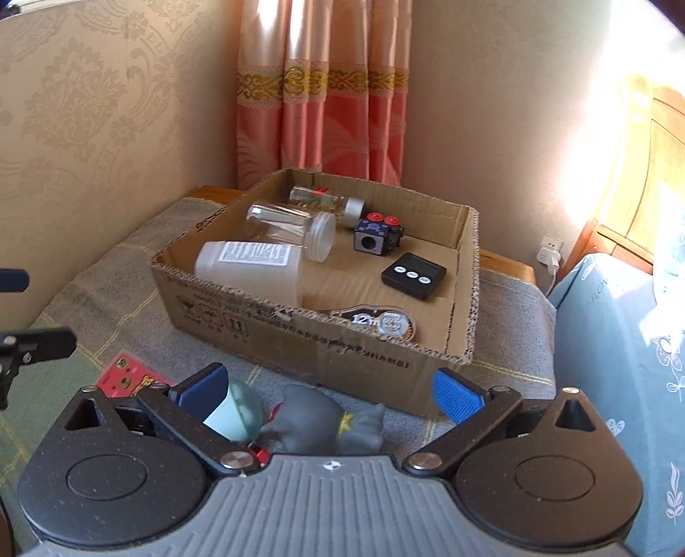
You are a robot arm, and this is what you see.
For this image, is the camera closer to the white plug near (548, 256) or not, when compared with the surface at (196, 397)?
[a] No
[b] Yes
[a]
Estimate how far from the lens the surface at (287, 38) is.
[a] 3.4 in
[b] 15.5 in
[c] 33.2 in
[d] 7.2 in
[b]
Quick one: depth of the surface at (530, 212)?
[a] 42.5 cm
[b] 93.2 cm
[b]
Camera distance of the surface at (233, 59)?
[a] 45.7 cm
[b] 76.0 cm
[a]
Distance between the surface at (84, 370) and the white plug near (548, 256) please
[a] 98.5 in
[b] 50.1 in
[b]
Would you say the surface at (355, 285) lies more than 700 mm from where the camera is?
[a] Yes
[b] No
[b]
